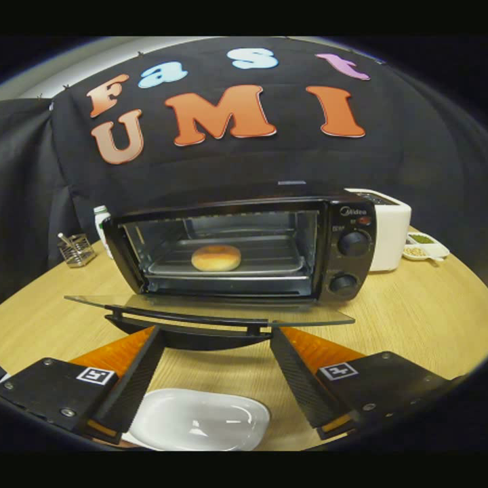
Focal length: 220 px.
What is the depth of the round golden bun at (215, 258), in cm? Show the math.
Physical size ≈ 7.3 cm
Opposite edges: (191, 258), (240, 258)
Size in the image = 240 - 191 = 49 px
Distance from the camera = focal length × physical size / size in the image = 220 × 7.3 / 49 = 32.8 cm
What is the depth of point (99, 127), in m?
0.854
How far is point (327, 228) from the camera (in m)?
0.227
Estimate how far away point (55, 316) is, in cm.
37.2
